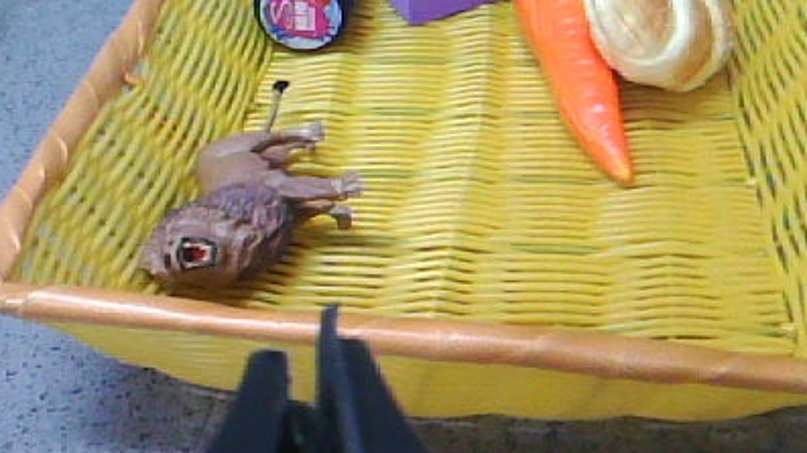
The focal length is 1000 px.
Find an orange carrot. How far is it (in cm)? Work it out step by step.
Location: (549, 1)
Edge pixels: (547, 79), (603, 60)
Span in the image = sqrt((603 - 547)^2 + (79 - 60)^2) = 59 px
Physical span: about 2.5 cm
Depth = focal length * physical span / span in the image = 1000 * 2.5 / 59 = 42.4 cm
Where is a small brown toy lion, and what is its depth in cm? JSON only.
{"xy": [232, 232], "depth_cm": 33.7}
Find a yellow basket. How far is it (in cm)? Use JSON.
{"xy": [767, 273], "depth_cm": 35.7}
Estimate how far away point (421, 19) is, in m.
0.51
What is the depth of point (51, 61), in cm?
52.0
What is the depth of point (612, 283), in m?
0.36
